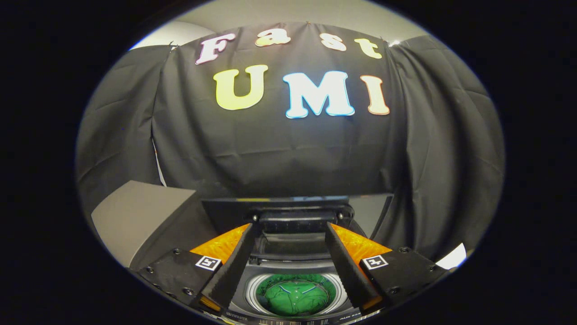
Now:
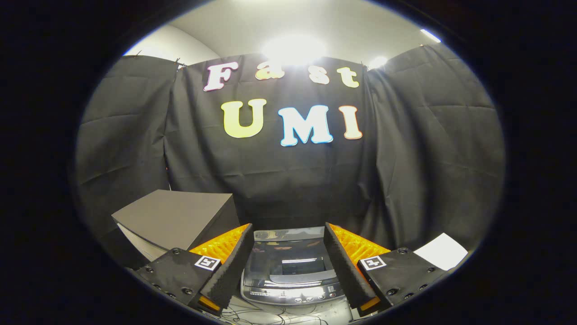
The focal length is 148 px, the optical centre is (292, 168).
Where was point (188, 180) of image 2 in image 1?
[177, 163]
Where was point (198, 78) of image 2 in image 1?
[190, 54]
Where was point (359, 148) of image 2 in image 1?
[385, 127]
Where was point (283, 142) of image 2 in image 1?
[289, 114]
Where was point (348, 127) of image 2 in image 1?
[373, 100]
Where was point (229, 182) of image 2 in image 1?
[222, 164]
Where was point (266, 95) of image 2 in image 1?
[267, 61]
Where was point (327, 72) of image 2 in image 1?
[343, 41]
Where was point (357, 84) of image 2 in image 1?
[379, 55]
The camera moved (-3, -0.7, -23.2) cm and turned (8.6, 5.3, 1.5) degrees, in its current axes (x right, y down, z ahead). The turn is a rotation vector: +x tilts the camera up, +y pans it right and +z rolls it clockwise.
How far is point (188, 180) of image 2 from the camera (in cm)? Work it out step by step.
In image 1: (177, 163)
Lens distortion: too large to triangulate
Estimated depth ≈ 90.6 cm
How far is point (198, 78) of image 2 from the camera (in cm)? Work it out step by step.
In image 1: (190, 54)
Lens distortion: too large to triangulate
Estimated depth ≈ 80.6 cm
